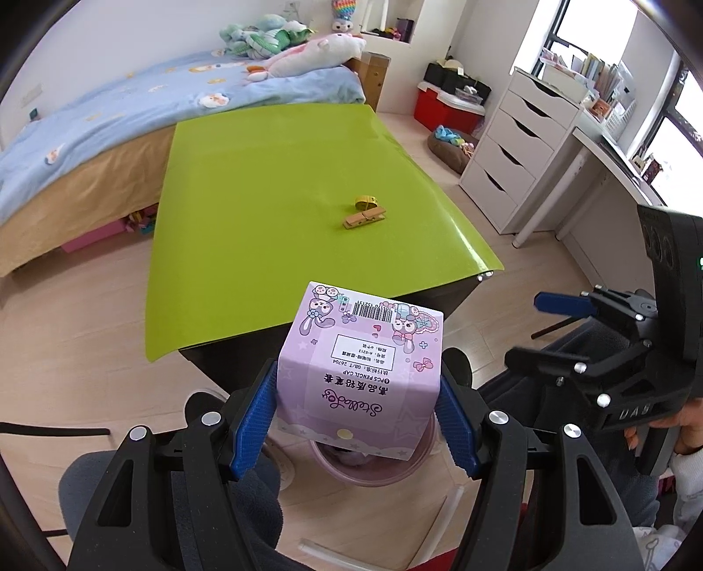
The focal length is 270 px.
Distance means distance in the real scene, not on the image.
* **Euclidean pixel [355, 124]–pixel [226, 277]:** 470 mm
* **distance from camera to pixel [226, 277]:** 263 mm
* **distance from camera to pixel [497, 442]:** 62 mm
* **true distance pixel [454, 122] to pixel [240, 307]:** 1796 mm
* **pixel [454, 122] depth value:** 1401 mm
* **front-most of pixel [240, 307], pixel [304, 253]:** pixel [240, 307]
* **pixel [355, 124] distance from viewpoint:** 520 mm
* **range to pixel [317, 118]:** 507 mm
